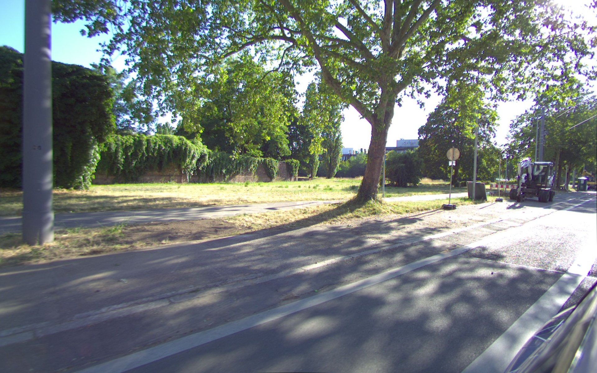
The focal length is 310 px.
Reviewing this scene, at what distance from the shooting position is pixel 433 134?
48758 mm

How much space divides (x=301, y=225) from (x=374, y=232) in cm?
202

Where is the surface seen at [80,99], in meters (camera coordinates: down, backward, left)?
(-3.46, -13.34, 9.24)

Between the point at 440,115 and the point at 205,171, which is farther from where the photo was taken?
the point at 440,115

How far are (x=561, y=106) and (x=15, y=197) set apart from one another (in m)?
60.9

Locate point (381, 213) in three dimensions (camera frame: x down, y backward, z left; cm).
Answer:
(108, -1129, -316)

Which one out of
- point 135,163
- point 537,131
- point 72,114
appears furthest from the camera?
point 537,131

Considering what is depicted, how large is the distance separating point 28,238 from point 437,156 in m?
58.1

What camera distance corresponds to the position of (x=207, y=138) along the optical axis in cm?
4315

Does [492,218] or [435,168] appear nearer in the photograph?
[492,218]

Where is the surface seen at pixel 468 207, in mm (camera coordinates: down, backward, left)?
(1183, -15582, -8800)

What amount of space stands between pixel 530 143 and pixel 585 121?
765 cm

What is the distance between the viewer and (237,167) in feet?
132

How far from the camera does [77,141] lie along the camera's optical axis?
1349 centimetres

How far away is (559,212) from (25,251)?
67.0 ft

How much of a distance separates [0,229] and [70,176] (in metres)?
8.00

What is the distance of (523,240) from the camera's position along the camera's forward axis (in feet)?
26.2

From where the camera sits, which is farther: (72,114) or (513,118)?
(513,118)

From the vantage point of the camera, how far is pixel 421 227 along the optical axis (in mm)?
9302

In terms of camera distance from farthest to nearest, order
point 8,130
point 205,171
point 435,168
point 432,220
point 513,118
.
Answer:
point 435,168 → point 513,118 → point 205,171 → point 8,130 → point 432,220

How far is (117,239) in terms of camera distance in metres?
6.23

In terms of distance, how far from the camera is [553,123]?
137 feet

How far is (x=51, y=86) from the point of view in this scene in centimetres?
584
